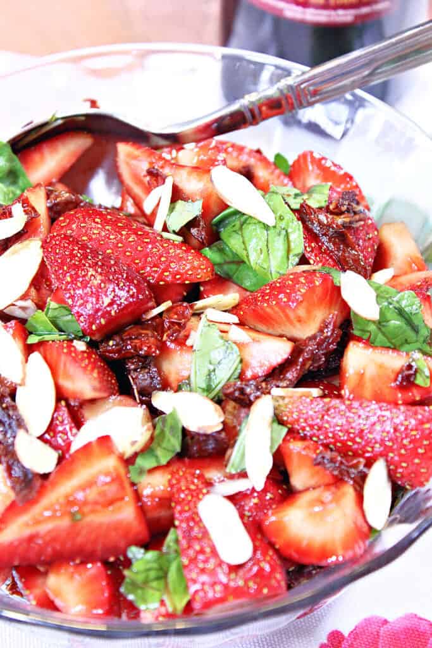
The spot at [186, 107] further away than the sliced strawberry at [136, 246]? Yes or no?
Yes.
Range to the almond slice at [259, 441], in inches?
8.2 inches.
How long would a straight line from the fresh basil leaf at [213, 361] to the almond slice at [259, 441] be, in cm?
2.2 centimeters.
